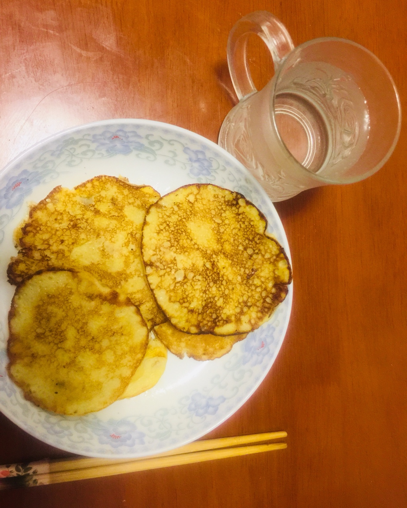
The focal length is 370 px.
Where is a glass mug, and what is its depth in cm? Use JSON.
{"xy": [309, 111], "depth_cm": 24.2}
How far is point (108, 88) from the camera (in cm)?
23.7
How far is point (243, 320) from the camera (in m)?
0.232
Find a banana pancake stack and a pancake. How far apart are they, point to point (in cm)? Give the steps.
Banana pancake stack: pixel (133, 287), depth ~ 22.9 cm
Pancake: pixel (91, 237), depth ~ 22.4 cm
Offset in the image plane ~ 3.9 cm
Depth offset = 22.9 - 22.4 = 0.5 cm
Total distance = sqrt(offset in the image plane**2 + depth offset**2) = sqrt(3.9**2 + 0.5**2) = 3.9 cm
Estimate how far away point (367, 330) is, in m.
0.274
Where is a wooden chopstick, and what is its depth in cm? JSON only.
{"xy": [175, 451], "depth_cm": 24.6}
